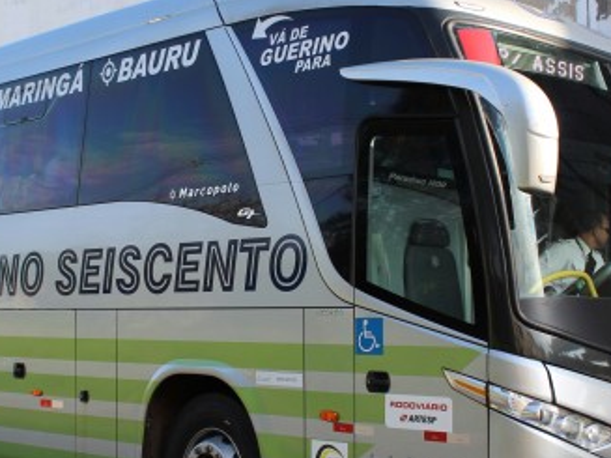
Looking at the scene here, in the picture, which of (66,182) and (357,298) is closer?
(357,298)

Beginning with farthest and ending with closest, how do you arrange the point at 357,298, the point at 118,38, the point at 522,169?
1. the point at 118,38
2. the point at 357,298
3. the point at 522,169

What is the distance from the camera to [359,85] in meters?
7.14

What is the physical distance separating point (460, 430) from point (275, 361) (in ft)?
4.76

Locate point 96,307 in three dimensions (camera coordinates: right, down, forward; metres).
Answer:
(-1.57, 0.59, 8.81)

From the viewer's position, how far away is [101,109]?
357 inches

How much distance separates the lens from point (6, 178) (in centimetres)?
995

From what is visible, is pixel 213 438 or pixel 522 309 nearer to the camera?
pixel 522 309

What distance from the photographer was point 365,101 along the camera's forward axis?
7086 millimetres

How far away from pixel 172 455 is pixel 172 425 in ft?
0.74

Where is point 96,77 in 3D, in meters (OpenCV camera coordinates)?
(-1.65, -1.19, 9.23)

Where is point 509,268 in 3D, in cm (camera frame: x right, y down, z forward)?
(108, 21, 636)

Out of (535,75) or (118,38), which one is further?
(118,38)

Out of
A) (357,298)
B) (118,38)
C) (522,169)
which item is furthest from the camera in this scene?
(118,38)

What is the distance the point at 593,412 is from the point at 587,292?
663mm

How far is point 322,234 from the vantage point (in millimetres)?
7192

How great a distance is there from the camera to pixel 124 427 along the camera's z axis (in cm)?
847

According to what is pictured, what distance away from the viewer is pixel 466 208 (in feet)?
21.4

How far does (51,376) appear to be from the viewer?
918 centimetres

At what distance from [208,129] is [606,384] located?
321 cm

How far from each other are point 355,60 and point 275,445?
2425mm

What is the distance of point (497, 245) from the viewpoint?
6.39 metres

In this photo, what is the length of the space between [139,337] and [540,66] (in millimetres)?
3375
